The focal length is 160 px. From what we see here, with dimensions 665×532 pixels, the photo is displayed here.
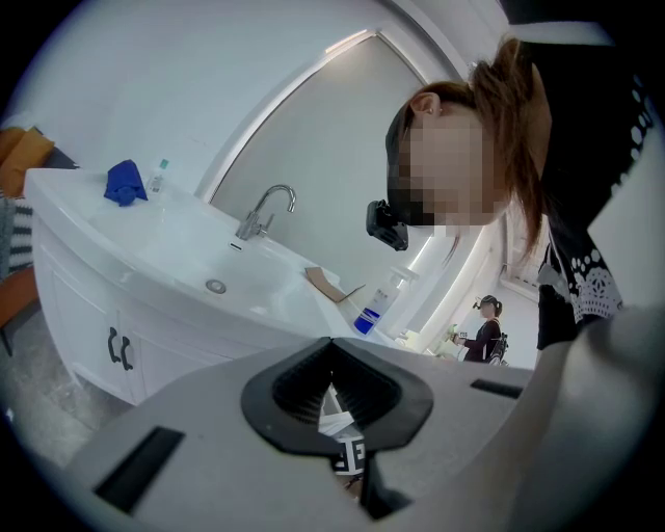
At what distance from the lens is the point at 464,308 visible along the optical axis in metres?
2.152

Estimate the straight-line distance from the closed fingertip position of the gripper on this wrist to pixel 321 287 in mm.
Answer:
539

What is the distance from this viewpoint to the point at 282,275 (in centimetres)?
59.5

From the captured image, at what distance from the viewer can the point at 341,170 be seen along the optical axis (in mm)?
810

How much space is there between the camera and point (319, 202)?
2.737ft

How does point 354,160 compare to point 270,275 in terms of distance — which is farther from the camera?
point 354,160

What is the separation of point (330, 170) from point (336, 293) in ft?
2.141

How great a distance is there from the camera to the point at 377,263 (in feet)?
3.832

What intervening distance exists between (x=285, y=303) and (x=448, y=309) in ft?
7.388

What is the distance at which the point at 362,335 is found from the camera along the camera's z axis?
43.7cm

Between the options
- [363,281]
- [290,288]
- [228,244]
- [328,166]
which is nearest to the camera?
[228,244]

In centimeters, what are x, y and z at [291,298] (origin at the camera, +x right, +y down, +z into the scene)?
(-14.5, 13.3, 57.7)

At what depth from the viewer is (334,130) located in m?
0.706

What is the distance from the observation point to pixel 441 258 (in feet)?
4.020

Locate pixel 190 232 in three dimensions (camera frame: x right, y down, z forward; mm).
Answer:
(-458, -104, 412)

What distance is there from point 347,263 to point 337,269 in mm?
84

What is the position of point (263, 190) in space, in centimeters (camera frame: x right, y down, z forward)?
(-33.1, -36.4, 70.7)

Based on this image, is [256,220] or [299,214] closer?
[256,220]

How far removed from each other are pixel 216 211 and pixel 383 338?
765 millimetres

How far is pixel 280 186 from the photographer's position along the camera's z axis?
1.669 ft

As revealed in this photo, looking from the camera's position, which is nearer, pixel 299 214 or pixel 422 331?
pixel 299 214

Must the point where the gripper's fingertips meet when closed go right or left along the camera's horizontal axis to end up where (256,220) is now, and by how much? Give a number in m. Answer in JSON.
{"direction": "left", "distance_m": 0.284}

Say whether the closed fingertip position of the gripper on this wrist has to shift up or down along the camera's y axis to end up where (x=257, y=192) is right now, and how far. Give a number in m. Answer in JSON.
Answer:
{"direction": "up", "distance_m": 0.406}

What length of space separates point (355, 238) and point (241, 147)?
0.825m

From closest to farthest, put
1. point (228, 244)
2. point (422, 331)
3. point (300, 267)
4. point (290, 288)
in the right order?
point (228, 244) → point (290, 288) → point (300, 267) → point (422, 331)

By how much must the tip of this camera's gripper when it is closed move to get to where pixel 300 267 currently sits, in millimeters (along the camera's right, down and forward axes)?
(-136, -36, 574)

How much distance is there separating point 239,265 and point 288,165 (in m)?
0.550
